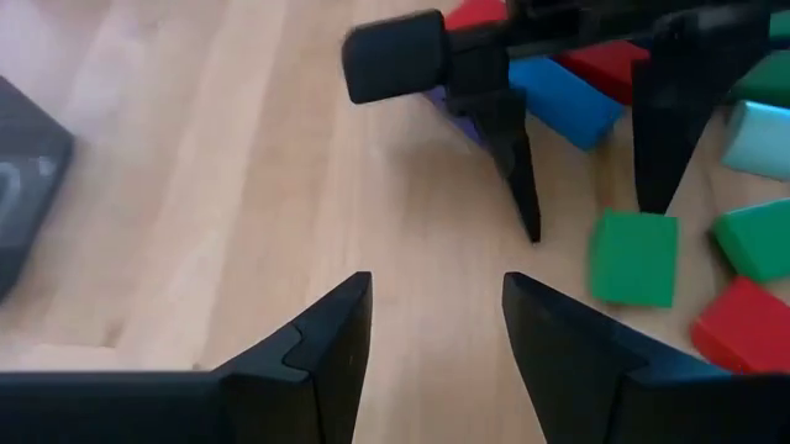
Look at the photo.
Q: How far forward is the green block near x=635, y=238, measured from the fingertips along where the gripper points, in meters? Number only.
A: 0.061
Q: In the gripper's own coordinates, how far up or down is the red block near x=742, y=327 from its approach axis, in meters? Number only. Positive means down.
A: 0.033
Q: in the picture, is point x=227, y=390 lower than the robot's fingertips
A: yes
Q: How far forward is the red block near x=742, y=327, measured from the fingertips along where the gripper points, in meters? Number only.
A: 0.033
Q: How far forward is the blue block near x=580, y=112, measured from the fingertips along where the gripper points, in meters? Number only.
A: 0.112
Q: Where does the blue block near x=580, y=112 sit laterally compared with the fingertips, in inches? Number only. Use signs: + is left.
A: -3.2
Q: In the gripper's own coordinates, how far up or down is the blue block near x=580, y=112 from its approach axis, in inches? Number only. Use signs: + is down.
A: -1.6
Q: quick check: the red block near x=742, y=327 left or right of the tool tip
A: right
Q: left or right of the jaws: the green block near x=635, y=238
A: right
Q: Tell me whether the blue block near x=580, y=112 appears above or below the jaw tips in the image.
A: above
